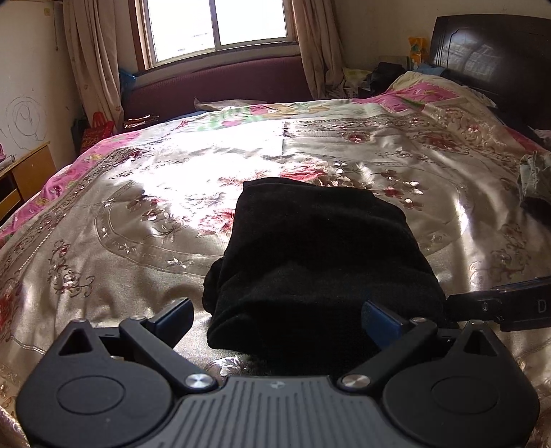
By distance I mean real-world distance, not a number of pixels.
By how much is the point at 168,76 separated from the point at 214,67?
43.6cm

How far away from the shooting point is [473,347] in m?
0.07

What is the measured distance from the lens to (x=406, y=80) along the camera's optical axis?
121.0 centimetres

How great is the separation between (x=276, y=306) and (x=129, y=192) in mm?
489

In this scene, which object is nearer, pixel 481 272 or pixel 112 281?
pixel 481 272

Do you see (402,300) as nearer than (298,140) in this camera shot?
Yes

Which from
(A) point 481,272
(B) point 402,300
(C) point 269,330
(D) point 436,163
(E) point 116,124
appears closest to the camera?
(C) point 269,330

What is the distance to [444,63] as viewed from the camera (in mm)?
1107

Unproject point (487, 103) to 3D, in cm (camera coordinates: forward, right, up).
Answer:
(78.4, 89.1, 52.8)

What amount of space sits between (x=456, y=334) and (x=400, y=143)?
710 mm

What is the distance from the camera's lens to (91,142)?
6.218 feet

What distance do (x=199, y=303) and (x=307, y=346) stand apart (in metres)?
0.15

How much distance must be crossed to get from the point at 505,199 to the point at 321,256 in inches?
17.44

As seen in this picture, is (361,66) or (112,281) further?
(361,66)

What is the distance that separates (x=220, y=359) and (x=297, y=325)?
0.283ft

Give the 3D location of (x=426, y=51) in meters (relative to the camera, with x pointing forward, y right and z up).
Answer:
(1.314, 0.997, 1.172)

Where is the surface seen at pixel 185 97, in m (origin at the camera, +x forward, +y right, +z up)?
(2.069, -0.782, 1.107)

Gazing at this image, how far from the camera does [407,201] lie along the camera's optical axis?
409 mm

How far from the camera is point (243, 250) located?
230 mm

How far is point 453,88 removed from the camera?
824 mm

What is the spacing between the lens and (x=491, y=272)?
0.24 metres

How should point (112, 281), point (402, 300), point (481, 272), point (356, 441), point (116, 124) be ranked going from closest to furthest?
point (356, 441)
point (402, 300)
point (481, 272)
point (112, 281)
point (116, 124)

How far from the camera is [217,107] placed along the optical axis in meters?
1.90
